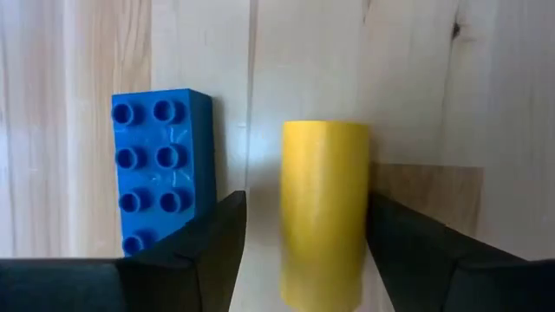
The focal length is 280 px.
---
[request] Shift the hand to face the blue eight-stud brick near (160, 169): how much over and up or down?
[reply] 5.2 centimeters left; 1.8 centimeters up.
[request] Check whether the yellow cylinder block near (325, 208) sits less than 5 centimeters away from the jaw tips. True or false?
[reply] True.
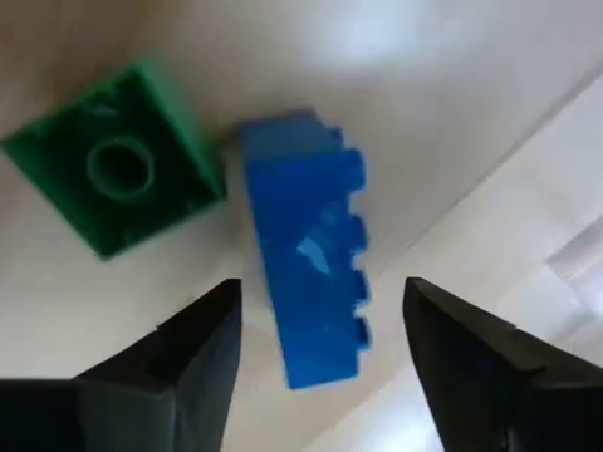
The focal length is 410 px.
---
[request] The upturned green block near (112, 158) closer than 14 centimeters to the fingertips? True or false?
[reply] True.
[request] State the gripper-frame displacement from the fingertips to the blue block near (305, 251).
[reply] 0.6 centimeters left; 2.4 centimeters up; 2.4 centimeters back.
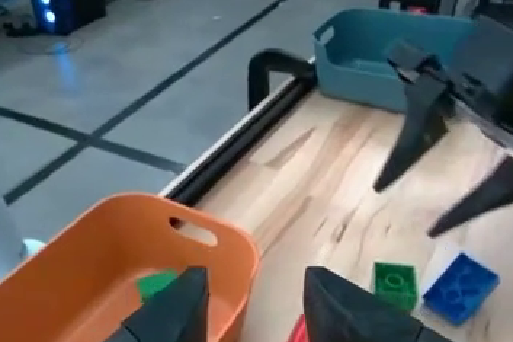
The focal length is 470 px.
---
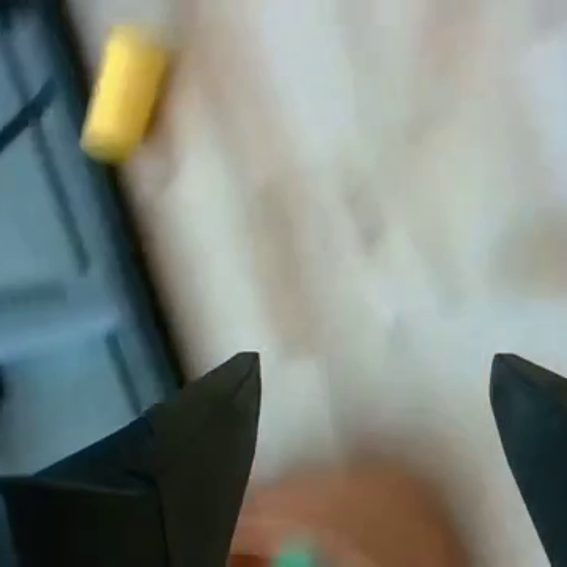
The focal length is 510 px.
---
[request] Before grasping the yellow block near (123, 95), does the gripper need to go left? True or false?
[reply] True.
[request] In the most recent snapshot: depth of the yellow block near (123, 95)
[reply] 26.8 centimeters.
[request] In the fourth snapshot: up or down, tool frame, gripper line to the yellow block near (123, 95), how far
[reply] 6.0 centimeters up.
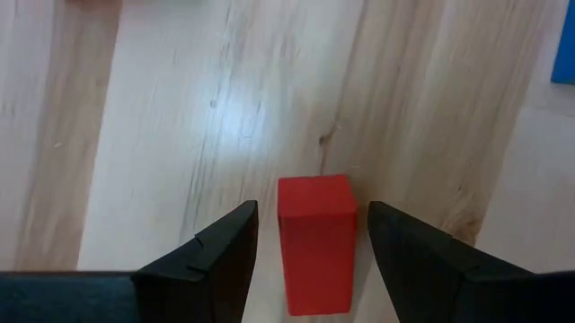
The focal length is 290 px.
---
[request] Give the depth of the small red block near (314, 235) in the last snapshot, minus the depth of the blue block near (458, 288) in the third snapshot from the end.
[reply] -25.1 centimeters.
